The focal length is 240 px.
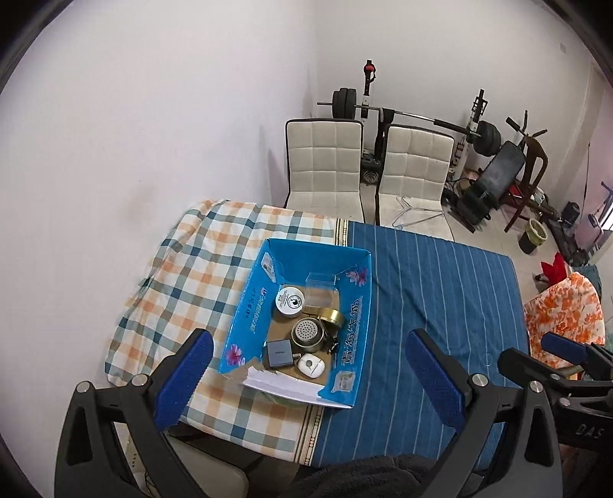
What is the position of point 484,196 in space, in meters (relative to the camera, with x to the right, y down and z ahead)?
(1.465, -0.530, 1.492)

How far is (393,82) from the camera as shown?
5.268 ft

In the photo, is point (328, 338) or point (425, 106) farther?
point (425, 106)

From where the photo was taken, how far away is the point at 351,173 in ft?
4.07

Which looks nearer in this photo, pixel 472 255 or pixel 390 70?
pixel 472 255

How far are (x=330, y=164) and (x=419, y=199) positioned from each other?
0.57 m

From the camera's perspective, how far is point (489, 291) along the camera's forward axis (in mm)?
567

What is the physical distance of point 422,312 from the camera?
0.55 meters

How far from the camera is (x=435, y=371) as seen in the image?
0.255 ft

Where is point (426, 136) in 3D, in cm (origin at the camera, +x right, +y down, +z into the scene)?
(63.4, -66.4, 100.8)

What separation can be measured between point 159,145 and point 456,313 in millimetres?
976

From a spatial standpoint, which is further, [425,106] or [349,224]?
[425,106]

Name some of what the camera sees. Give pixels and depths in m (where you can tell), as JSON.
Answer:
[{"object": "metal perforated cylinder", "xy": [307, 334], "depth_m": 0.486}, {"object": "gold tape roll", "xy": [331, 317], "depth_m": 0.507}, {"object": "grey square block", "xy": [279, 353], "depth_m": 0.483}, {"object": "open blue cardboard box", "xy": [249, 302], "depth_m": 0.498}, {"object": "white round tin", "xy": [290, 302], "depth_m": 0.548}, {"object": "clear plastic case", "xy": [321, 285]}]

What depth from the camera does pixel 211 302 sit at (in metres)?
0.60

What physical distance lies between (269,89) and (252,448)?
1.53 metres

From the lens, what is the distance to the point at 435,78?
1435 mm

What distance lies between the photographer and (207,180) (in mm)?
810

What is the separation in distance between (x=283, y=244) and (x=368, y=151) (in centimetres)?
206.5
